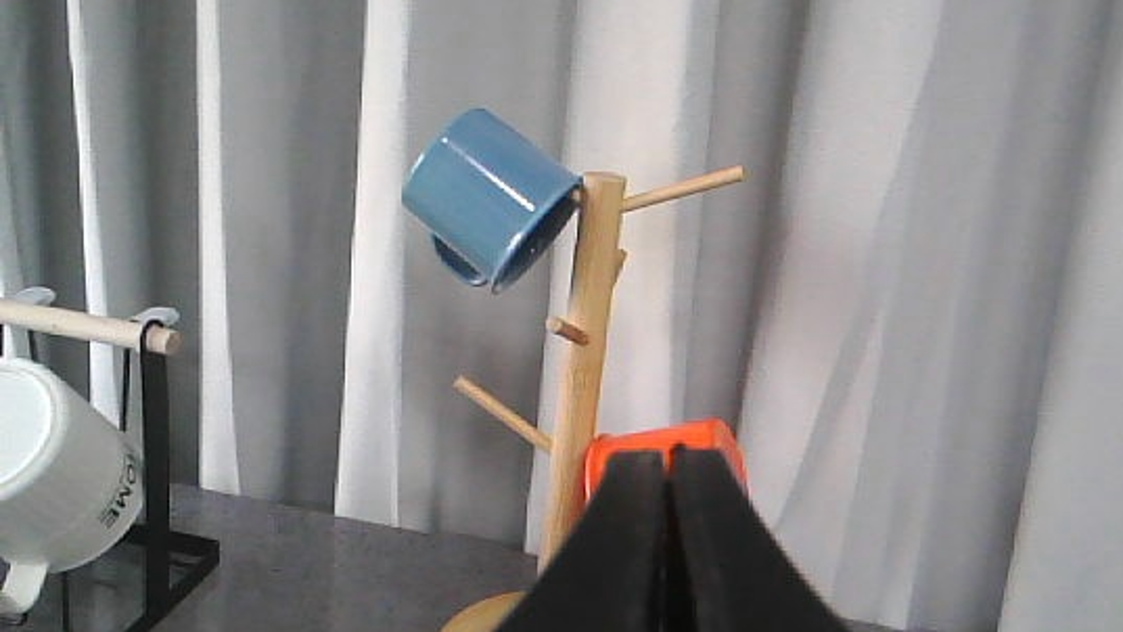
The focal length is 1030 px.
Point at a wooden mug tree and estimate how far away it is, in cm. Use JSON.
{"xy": [597, 262], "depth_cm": 50.9}
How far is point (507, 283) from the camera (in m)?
0.542
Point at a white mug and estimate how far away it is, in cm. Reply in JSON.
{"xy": [72, 471], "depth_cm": 50.6}
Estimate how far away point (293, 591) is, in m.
0.635
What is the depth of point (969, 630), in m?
0.684
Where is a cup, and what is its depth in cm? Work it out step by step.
Position in the image: (494, 199)
Endpoints: (421, 155), (546, 246)
Span in pixels = sqrt((546 - 421)^2 + (246 - 155)^2) = 155 px
Physical span: about 7.8 cm
Distance = focal length * physical span / span in pixels = 1030 * 7.8 / 155 = 51.8 cm
